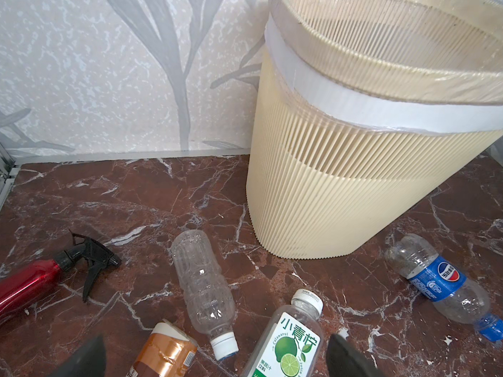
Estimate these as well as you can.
> in the frame, does the blue-label bottle seen at x=437, y=282 sit left or right of the lime-label bottle seen at x=282, y=355?
right
> Assuming the blue-label bottle seen at x=437, y=282 stays put, should the lime-label bottle seen at x=282, y=355 be carried down or up in the picture to reach it?
up
> In terms of the image's left and right, which way does the brown coffee bottle seen at x=160, y=373 go to reach the blue-label bottle seen at x=437, y=282?
right
> In the wrist camera image, which vertical direction is the blue-label bottle seen at x=437, y=282 from the brown coffee bottle seen at x=160, y=373? Reply with down or up.
up
